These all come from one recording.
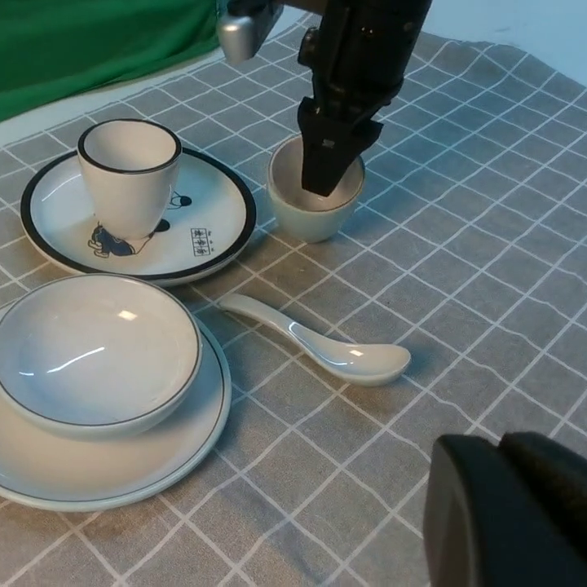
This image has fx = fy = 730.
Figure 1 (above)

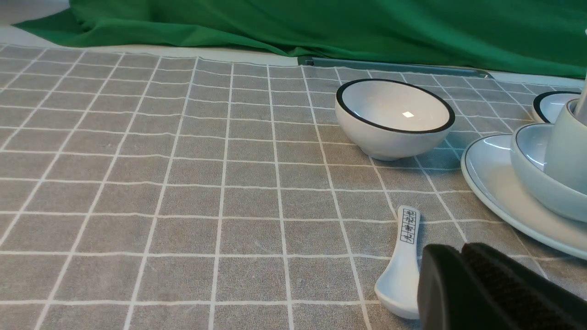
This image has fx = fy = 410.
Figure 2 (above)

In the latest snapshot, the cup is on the right.
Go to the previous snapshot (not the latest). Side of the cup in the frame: left.
